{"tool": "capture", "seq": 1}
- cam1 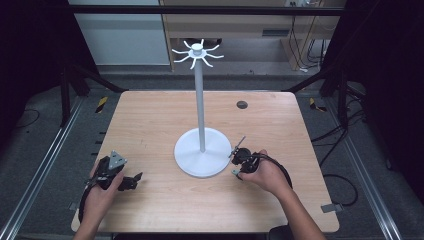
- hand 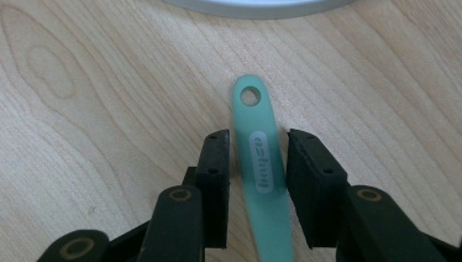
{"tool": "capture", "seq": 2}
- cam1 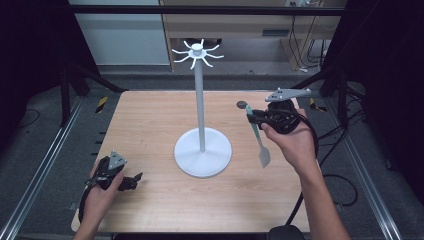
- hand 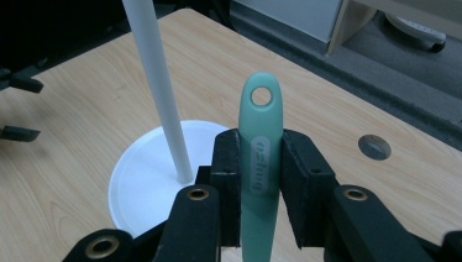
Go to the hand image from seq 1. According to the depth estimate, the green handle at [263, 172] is 3.6 inches from the camera.
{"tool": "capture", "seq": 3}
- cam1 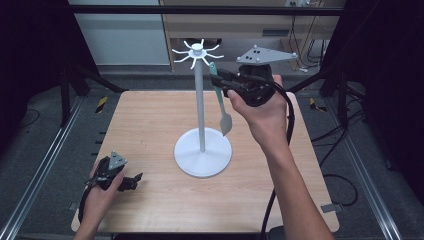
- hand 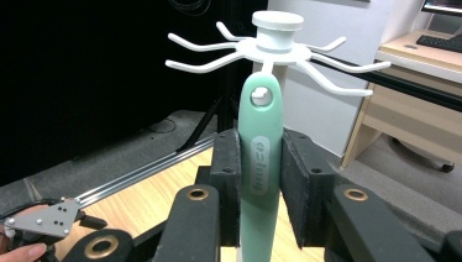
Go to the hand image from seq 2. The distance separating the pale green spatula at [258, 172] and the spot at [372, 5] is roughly 56.5 inches.
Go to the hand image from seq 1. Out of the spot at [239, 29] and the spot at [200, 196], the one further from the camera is the spot at [239, 29].
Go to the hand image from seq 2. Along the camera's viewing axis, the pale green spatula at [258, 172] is 4.2 inches out.
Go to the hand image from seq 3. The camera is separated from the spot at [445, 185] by 59.6 inches.
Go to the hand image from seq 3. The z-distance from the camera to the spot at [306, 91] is 62.1 inches.
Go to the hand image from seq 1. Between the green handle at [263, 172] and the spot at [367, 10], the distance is 3.2 inches.
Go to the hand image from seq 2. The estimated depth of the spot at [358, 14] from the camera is 60.1 inches.
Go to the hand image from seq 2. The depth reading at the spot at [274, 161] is 4.1 inches.
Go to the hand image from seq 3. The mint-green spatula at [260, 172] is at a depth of 4.2 inches.
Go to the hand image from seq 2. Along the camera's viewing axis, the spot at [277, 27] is 65.1 inches out.
